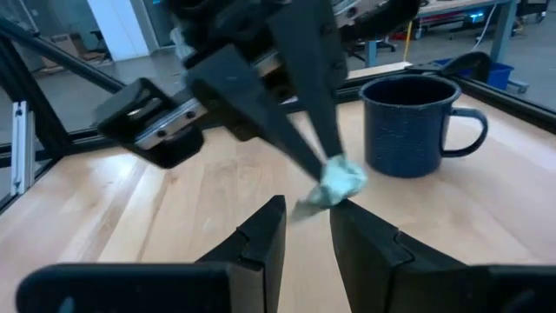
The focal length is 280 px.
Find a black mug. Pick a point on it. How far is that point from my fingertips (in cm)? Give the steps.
Where the fingertips would meet: at (306, 206), depth ≈ 10.9 cm
Black mug: at (398, 149), depth ≈ 29.6 cm
Forward = object depth - fingertip depth = 29.6 - 10.9 = 18.7 cm
Right of the fingertips ≈ 11.5 cm
Down from the fingertips ≈ -2.8 cm
Total distance = √(forward² + right² + down²) = √(18.7² + 11.5² + (-2.8)²) = 22.1 cm
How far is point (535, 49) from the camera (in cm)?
293.0
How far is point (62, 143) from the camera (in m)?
0.495
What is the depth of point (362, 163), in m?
0.349
